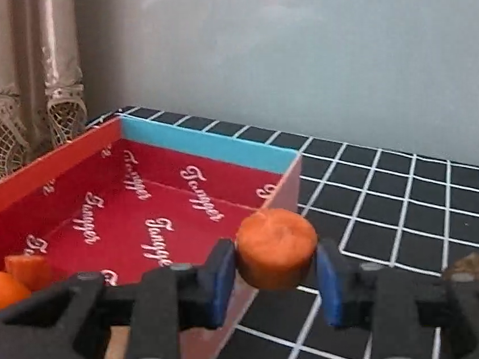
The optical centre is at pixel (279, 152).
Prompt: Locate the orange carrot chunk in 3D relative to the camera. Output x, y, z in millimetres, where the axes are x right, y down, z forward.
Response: [0, 29, 115]

